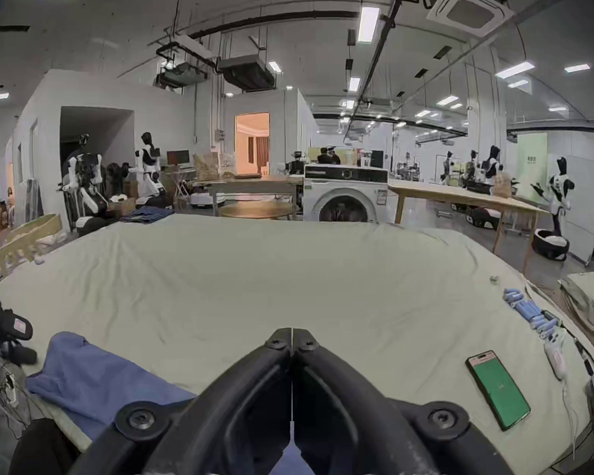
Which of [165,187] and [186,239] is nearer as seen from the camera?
[186,239]

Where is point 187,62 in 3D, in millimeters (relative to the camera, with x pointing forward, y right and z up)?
(3820, -2720, 4414)

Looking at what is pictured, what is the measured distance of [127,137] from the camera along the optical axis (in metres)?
3.649

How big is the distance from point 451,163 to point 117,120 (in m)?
8.812

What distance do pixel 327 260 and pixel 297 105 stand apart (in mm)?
6279

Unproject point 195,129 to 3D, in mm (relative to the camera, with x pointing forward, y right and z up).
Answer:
(5377, -2944, 3132)

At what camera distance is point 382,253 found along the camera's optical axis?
72.0cm

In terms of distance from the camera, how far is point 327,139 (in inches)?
289.98

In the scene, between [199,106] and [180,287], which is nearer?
[180,287]

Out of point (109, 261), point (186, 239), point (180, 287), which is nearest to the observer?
point (180, 287)

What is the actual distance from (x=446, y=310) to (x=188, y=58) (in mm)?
6543

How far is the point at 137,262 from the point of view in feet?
1.925

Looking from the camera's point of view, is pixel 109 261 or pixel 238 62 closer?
pixel 109 261

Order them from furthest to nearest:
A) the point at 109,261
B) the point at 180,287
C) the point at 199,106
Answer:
the point at 199,106, the point at 109,261, the point at 180,287

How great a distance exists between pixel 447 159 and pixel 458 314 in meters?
6.581

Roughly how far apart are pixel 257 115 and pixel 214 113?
1353 mm

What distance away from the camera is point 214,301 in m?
0.449

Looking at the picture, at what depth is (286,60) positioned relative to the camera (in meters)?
6.343

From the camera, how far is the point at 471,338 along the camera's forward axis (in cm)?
31.9

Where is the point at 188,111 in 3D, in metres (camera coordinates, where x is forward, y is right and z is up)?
(5.135, -3.146, 3.664)

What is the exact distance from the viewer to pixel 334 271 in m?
0.598

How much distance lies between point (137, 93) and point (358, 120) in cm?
702.9

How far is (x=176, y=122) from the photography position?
481.8 cm
